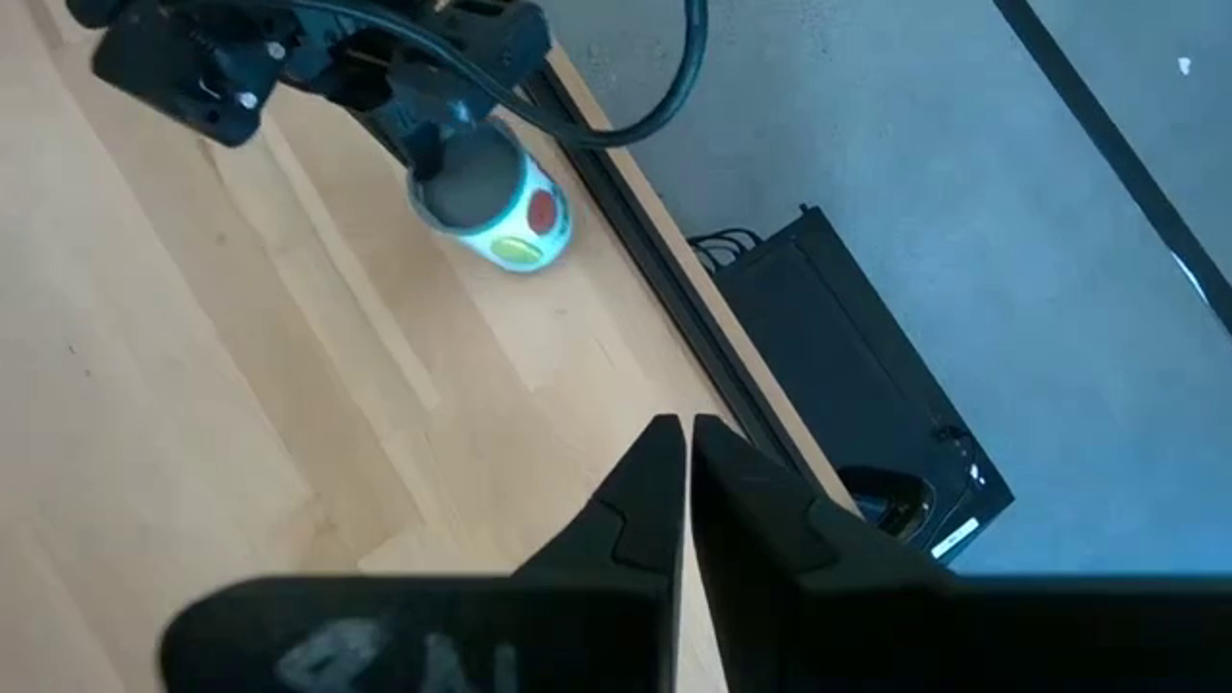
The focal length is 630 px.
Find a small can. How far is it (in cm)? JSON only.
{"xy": [493, 203], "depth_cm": 31.7}
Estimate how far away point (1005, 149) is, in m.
1.41
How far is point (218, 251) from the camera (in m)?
0.38
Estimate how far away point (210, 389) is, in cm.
37.5
